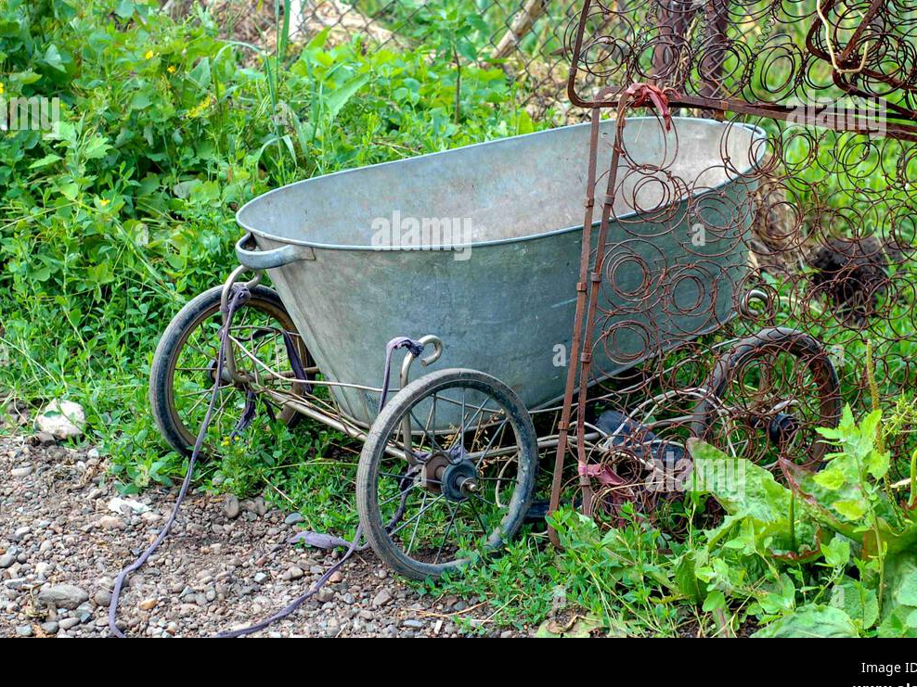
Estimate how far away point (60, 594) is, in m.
2.506
